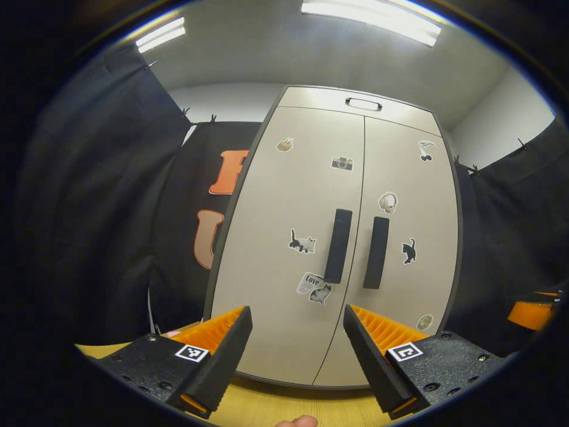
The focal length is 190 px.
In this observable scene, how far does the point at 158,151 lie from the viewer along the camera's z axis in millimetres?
768

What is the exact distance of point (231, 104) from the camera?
1320mm

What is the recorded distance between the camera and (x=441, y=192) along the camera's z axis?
13.10 inches

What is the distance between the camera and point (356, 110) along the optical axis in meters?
0.446

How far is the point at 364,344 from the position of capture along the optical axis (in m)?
0.081

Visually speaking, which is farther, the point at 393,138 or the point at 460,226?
the point at 393,138

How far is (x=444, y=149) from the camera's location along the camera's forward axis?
36.0 cm

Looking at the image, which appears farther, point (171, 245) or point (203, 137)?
point (203, 137)

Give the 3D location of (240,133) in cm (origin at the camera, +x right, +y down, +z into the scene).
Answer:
(-26.4, -52.8, 99.4)

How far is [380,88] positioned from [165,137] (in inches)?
79.55

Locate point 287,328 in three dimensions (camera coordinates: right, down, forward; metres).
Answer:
(0.001, 0.244, 0.296)

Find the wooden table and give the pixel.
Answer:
(276,405)

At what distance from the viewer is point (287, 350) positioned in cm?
27.9

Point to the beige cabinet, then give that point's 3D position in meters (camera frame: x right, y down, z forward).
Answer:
(289, 195), at (0.010, -0.041, 0.379)

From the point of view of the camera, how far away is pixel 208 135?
3.311 feet

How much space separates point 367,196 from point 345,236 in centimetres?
12.1

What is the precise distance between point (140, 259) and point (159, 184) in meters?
0.423

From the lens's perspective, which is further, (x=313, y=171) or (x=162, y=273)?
(x=162, y=273)

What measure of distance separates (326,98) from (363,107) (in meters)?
0.118
